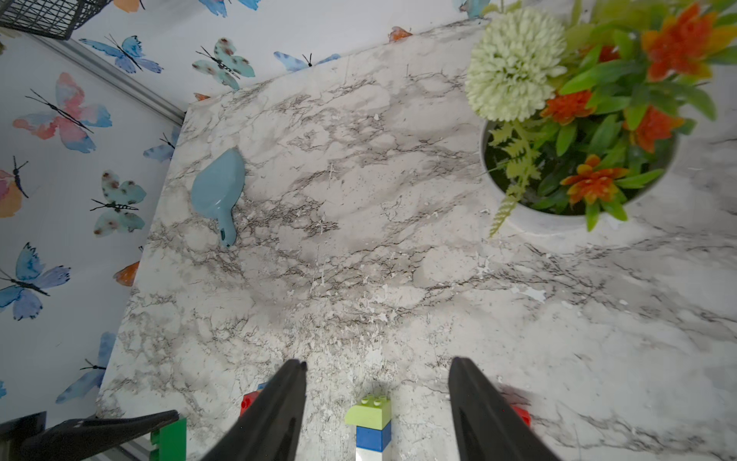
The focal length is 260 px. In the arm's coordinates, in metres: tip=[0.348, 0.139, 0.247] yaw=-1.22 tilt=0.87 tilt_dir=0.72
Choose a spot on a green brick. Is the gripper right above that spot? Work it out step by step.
Green brick: at (369, 415)
Where the gripper would land: (451, 341)
Offset right in the image ≈ -0.092 m
Offset up in the image ≈ -0.074 m
Image right, in the arm's axes = (cos(yaw), sin(yaw)) = (cos(-1.22), sin(-1.22)) = (0.344, -0.939)
Image up, in the arm's axes = (-sin(yaw), cos(yaw)) = (0.939, 0.344)
Move = offset right * image right + offset up * image up = -0.092 * (0.344, -0.939) + (-0.074) * (0.939, 0.344) = (-0.101, 0.061) m
Target = tip + move = (0.348, 0.139) + (-0.101, 0.061) = (0.247, 0.200) m
Distance to move = sqrt((-0.101)^2 + 0.061^2) = 0.118 m
Lined up (within 0.02 m)? 0.118 >= 0.02, so no
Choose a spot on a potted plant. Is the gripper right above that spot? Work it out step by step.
Potted plant: at (584, 152)
Where the gripper would land: (451, 341)
Offset right in the image ≈ 0.119 m
Offset up in the image ≈ 0.126 m
Image right, in the arm's axes = (cos(yaw), sin(yaw)) = (cos(-1.22), sin(-1.22)) = (0.344, -0.939)
Image up, in the arm's axes = (-sin(yaw), cos(yaw)) = (0.939, 0.344)
Move = offset right * image right + offset up * image up = 0.119 * (0.344, -0.939) + 0.126 * (0.939, 0.344) = (0.159, -0.068) m
Target = tip + move = (0.348, 0.139) + (0.159, -0.068) = (0.507, 0.071) m
Distance to move = sqrt(0.159^2 + (-0.068)^2) = 0.173 m
Lined up (within 0.02 m)? 0.173 >= 0.02, so no
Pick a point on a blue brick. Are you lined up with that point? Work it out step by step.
Blue brick: at (372, 439)
Where the gripper would land: (451, 341)
Offset right in the image ≈ -0.088 m
Offset up in the image ≈ -0.095 m
Image right, in the arm's axes = (cos(yaw), sin(yaw)) = (cos(-1.22), sin(-1.22)) = (0.344, -0.939)
Image up, in the arm's axes = (-sin(yaw), cos(yaw)) = (0.939, 0.344)
Move = offset right * image right + offset up * image up = -0.088 * (0.344, -0.939) + (-0.095) * (0.939, 0.344) = (-0.119, 0.050) m
Target = tip + move = (0.348, 0.139) + (-0.119, 0.050) = (0.229, 0.189) m
Distance to move = sqrt((-0.119)^2 + 0.050^2) = 0.129 m
Lined up (within 0.02 m)? 0.129 >= 0.02, so no
